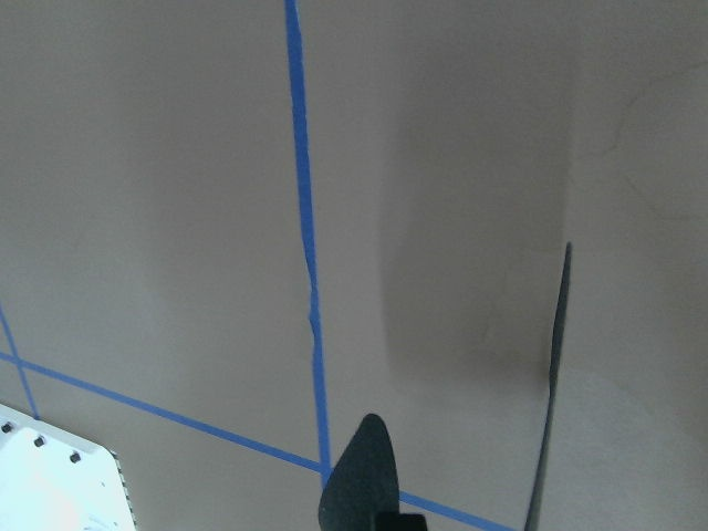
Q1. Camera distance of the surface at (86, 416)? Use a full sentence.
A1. The depth of the surface at (86, 416) is 0.531 metres.

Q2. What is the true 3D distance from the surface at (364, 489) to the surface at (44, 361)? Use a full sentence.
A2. Measured in 3D, the distance from the surface at (364, 489) to the surface at (44, 361) is 0.471 metres.

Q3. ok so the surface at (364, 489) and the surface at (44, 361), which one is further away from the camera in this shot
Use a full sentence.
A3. Of the two, the surface at (364, 489) and the surface at (44, 361), the farther is the surface at (44, 361).

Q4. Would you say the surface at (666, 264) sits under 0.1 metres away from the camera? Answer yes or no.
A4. no

